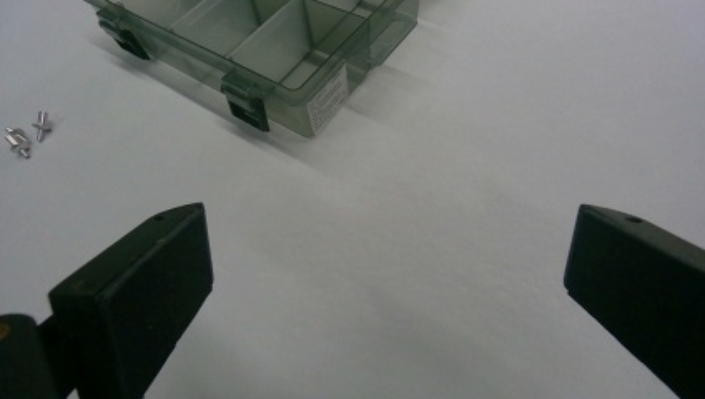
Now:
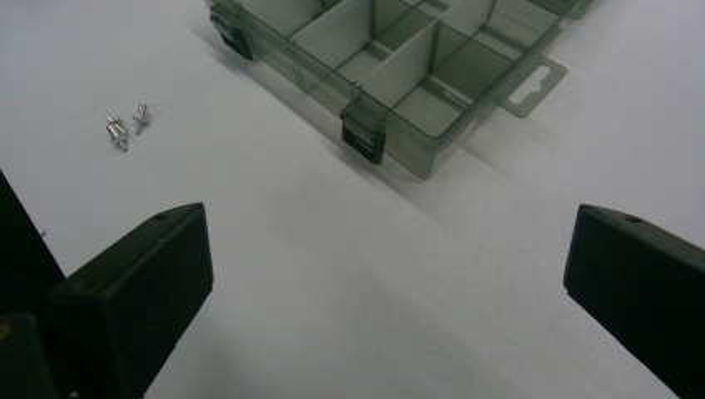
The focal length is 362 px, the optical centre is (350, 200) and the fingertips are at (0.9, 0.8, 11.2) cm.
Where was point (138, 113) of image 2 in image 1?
[39, 120]
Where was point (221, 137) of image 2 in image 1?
[123, 131]
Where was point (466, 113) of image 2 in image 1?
[324, 66]
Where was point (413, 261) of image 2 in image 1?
[304, 210]
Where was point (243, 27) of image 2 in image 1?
[130, 27]
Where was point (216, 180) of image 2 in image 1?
[122, 171]
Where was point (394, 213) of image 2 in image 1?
[285, 172]
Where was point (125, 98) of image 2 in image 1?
[26, 110]
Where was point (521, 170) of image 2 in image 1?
[397, 117]
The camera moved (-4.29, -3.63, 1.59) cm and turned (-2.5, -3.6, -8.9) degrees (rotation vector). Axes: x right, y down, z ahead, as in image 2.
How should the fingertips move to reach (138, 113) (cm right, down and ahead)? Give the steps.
Match in image 1: (39, 120)
Lens distortion: small
With the camera's turn undone = (39, 120) rotated by (2.5, 3.6, 8.9) degrees = (89, 64)
Disparity in x = 89 - 138 = -49 px
Pixels from centre = 89 - 350 = -261 px
Depth = (focal length × move right - pixels from centre × move ahead) / disparity = (362 × (-4.29) - (-261) × 1.59) / (-49) = (-1552.98 - (-414.99)) / (-49) = -1137.99 / (-49) = 23.2 cm
Right of the camera ≈ -13.7 cm
Down from the camera ≈ -5.7 cm
Offset = (right, down, depth) - fingertips = (-13.7, -5.7, 23.2) - (0.9, 0.8, 11.2) = (-14.6, -6.5, 12.0) cm
Between the fingers? no
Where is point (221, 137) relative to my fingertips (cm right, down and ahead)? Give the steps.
Match in image 1: (123, 131)
Lens distortion: small
With the camera's turn undone = (123, 131) rotated by (2.5, 3.6, 8.9) degrees = (165, 85)
Disparity in x = 165 - 221 = -56 px
Pixels from centre = 165 - 350 = -185 px
Depth = (focal length × move right - pixels from centre × move ahead) / disparity = (362 × (-4.29) - (-185) × 1.59) / (-56) = (-1552.98 - (-294.15)) / (-56) = -1258.83 / (-56) = 22.5 cm
Right of the camera = (x - centre x) × depth / focal length = (221 - 350) × 22.5 / 362 = -8.0 cm
Down from the camera = (y - centre y) × depth / focal length = (137 - 200) × 22.5 / 362 = -3.9 cm
Offset = (right, down, depth) - fingertips = (-8.0, -3.9, 22.5) - (0.9, 0.8, 11.2) = (-8.9, -4.7, 11.3) cm
Between the fingers? no
